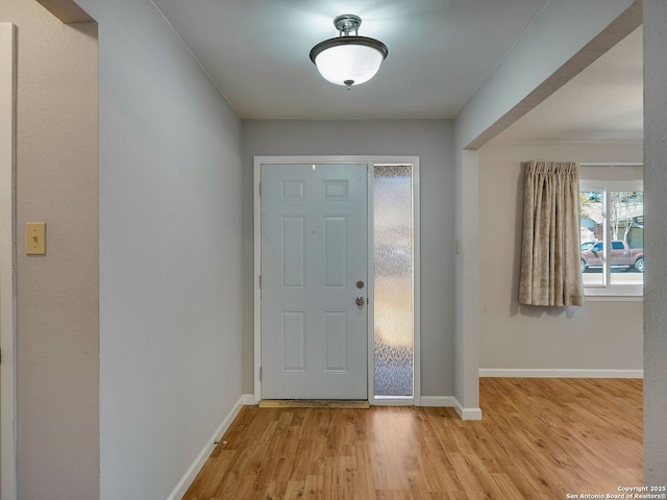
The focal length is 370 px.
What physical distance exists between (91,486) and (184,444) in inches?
32.5

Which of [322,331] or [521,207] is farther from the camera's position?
[521,207]

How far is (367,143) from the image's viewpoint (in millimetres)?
3383

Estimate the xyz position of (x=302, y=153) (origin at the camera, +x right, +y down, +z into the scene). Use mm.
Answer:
(-279, -874, 3389)

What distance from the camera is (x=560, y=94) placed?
9.30ft

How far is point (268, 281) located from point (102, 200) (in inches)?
82.1

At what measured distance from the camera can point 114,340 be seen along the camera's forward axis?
148 centimetres

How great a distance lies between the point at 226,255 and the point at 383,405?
191 centimetres

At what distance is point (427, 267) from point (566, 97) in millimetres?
1714

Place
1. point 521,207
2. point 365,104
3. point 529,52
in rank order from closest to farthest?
point 529,52, point 365,104, point 521,207

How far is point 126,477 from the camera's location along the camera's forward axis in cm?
156

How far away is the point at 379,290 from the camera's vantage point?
3.44 meters

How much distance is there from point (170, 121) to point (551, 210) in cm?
373

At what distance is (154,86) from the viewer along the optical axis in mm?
1805

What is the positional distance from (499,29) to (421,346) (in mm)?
2465

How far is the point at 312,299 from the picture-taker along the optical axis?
339 cm

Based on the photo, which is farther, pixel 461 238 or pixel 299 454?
pixel 461 238

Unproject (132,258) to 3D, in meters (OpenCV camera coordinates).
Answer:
(-0.87, 0.04, 1.62)

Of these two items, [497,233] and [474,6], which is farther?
[497,233]

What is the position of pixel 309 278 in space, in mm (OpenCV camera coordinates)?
(-223, 260, 3396)

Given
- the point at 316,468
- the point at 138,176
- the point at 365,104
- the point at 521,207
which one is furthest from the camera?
the point at 521,207

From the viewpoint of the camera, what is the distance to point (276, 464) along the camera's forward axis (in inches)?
95.7

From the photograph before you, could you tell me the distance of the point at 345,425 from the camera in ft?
9.75
